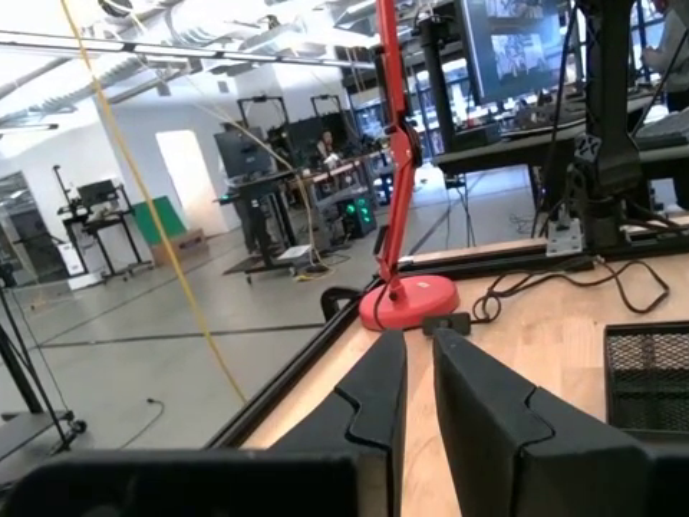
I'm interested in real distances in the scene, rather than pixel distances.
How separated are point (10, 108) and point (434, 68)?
5.570 metres

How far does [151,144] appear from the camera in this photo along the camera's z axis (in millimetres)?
5546

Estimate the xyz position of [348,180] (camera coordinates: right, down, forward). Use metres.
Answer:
(0.048, -0.866, 5.171)

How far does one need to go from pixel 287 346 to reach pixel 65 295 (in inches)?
165.10

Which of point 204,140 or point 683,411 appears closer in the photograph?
point 683,411

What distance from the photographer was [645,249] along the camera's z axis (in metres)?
0.622

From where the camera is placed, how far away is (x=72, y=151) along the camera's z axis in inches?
218.40

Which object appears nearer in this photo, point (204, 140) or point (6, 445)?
point (6, 445)

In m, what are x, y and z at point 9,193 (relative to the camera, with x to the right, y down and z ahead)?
(-3.776, -0.738, 5.438)

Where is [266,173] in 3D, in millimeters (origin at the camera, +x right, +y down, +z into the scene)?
(-729, -805, 4445)

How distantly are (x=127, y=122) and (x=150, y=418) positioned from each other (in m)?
4.085

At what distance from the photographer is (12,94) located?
16.955 ft

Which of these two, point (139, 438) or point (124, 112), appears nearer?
point (139, 438)

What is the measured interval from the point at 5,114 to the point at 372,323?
20.105ft

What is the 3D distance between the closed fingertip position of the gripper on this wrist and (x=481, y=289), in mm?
605

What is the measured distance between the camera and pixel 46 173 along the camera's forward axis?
5.522 meters

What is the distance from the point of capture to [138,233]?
19.438 feet

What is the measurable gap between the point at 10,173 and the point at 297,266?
3.588 metres

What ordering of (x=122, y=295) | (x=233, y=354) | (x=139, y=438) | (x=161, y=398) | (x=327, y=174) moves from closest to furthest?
(x=139, y=438) → (x=161, y=398) → (x=233, y=354) → (x=327, y=174) → (x=122, y=295)

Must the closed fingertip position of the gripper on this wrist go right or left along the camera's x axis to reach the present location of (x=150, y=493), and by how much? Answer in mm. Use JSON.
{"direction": "left", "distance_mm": 32}

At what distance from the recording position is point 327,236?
15.627 ft

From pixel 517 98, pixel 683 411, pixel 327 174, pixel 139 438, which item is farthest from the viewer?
pixel 327 174

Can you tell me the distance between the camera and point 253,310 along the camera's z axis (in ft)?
12.042

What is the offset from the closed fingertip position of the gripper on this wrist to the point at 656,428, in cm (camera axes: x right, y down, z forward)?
(21.3, 10.5, 21.6)

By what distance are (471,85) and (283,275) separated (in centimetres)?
346.6

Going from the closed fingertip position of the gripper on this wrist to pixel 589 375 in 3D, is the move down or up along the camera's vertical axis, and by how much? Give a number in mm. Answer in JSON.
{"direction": "down", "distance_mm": 88}

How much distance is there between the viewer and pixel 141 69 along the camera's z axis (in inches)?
205.52
